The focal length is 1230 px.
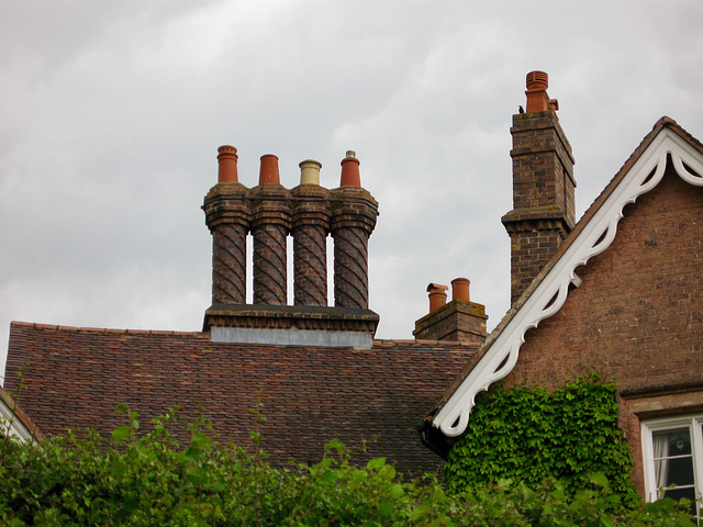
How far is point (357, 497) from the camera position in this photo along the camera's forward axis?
9.40 m

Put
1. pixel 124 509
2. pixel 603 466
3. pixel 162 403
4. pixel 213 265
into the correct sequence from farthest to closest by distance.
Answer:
pixel 213 265 → pixel 162 403 → pixel 603 466 → pixel 124 509

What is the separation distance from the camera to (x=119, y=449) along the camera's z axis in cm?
1405

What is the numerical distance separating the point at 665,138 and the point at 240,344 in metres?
7.23

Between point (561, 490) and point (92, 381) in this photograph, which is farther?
point (92, 381)

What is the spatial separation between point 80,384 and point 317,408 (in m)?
3.08

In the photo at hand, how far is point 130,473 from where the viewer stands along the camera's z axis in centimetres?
934

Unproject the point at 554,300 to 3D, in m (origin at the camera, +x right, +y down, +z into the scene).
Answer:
(2.13, 0.39, 12.90)

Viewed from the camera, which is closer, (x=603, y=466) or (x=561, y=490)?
(x=561, y=490)

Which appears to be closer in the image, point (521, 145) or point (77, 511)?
point (77, 511)

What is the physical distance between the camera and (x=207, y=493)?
9656 mm

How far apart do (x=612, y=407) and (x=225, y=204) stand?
823cm

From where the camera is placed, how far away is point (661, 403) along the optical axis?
12.3m

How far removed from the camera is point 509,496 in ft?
31.6

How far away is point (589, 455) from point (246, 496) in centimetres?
434

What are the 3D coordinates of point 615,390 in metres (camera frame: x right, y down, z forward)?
(2.68, 1.29, 12.45)

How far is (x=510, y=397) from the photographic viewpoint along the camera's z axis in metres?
12.8

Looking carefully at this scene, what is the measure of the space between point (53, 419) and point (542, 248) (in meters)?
6.55

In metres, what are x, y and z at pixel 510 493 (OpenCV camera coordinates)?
(1.34, 1.94, 10.34)

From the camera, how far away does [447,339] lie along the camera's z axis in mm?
19500

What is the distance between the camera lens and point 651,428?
12438mm

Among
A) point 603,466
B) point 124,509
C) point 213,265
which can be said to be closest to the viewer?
point 124,509

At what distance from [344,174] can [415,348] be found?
11.4 feet
